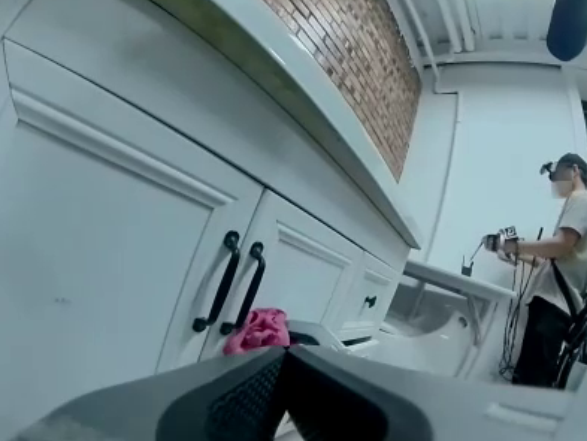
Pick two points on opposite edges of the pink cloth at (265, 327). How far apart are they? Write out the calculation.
Real span: about 6.7 cm
Edge pixels: (234, 334), (286, 324)
Span in pixels = sqrt((286 - 234)^2 + (334 - 324)^2) = 53 px
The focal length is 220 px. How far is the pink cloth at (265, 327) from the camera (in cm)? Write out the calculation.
Depth = focal length * real span / span in pixels = 220 * 6.7 / 53 = 27.8 cm
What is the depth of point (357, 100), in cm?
110.5
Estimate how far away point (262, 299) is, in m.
0.300
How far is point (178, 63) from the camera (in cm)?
16.4
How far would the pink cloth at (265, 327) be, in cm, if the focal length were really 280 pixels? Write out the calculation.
Depth = focal length * real span / span in pixels = 280 * 6.7 / 53 = 35.4 cm
